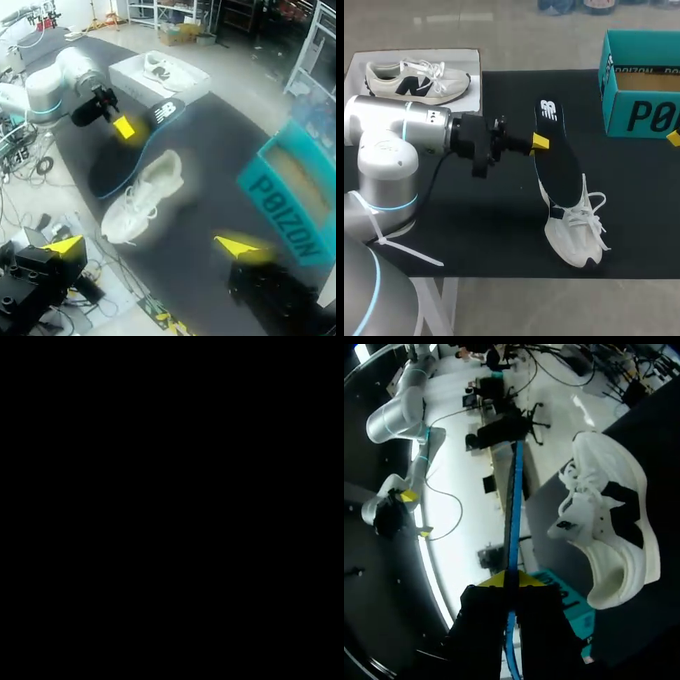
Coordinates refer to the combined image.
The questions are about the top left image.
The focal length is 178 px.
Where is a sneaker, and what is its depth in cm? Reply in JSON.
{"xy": [138, 197], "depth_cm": 40.7}
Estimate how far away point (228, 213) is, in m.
0.481
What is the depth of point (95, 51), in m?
1.030
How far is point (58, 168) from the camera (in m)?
1.455
